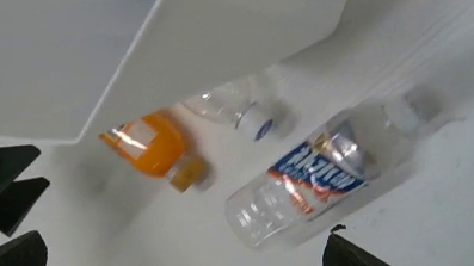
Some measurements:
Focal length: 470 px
1. Left or right of the gripper: the orange bottle at (148, 142)?
left
2. Left or right of the gripper: the small bottle at (379, 146)?
right
3. Left or right of the gripper: the white cap at (254, 124)?
right
4. How far ahead along the tool axis is the small bottle at (379, 146) from the TCP, in m? Digits only.
0.214
5. Please estimate how far the orange bottle at (148, 142) lies ahead of the gripper tips along its pointing axis. (Unit: m) Digits only.
0.271
6. How far in front of the tool tip does the white cap at (254, 124) sit along the approach axis, ignoring sideways offset, in m? Digits only.
0.240
